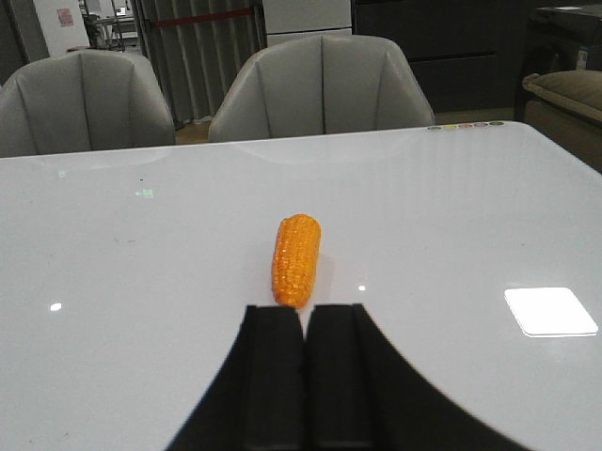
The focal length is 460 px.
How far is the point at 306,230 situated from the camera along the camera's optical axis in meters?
0.469

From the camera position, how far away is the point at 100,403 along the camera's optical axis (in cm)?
34.4

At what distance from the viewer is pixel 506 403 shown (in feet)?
1.035

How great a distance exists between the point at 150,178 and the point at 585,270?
0.616m

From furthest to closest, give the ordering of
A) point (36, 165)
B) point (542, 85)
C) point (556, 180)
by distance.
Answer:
point (542, 85) > point (36, 165) > point (556, 180)

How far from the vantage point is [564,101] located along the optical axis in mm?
1372

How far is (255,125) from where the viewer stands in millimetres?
1024

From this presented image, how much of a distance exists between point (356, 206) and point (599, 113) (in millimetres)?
957

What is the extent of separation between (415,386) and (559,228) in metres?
0.504

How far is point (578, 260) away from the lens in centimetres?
45.6

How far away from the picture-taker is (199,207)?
2.112 feet

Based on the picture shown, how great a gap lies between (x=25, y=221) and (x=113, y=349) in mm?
351

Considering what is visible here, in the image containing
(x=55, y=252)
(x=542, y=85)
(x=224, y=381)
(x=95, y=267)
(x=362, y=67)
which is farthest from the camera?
(x=542, y=85)

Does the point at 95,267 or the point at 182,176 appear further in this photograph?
the point at 182,176

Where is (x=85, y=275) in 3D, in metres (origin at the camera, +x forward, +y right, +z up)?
(0.503, -0.229, -0.066)

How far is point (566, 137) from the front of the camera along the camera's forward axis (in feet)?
4.427

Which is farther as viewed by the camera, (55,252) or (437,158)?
(437,158)

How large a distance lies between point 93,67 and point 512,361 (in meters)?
1.157

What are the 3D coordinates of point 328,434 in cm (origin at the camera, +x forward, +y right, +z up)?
(8.0, 0.5, -3.8)

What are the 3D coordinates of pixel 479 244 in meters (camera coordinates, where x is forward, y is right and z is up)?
(0.498, 0.194, -0.032)

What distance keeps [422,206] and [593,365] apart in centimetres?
28.4

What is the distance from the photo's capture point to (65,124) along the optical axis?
3.890ft

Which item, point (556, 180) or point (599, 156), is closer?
point (556, 180)
